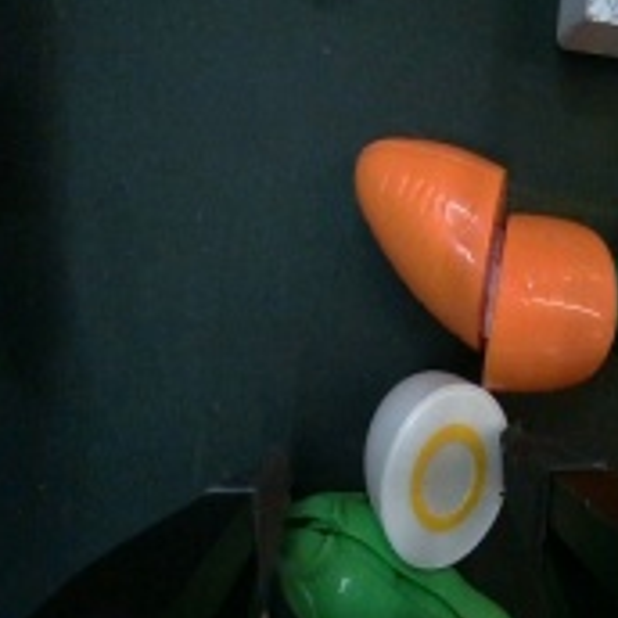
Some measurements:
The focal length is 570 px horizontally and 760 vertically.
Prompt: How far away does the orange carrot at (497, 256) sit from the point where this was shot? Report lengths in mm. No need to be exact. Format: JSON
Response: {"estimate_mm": 136}

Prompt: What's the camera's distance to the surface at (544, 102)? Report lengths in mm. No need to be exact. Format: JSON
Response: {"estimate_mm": 159}

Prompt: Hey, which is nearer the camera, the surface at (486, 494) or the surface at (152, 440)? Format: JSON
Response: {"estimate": "surface at (486, 494)"}

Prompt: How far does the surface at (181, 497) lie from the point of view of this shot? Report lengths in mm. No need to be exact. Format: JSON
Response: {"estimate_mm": 175}

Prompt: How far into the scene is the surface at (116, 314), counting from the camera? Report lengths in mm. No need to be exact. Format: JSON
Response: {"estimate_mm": 172}

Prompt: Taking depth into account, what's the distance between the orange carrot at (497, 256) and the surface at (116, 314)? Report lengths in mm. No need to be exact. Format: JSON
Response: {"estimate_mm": 109}

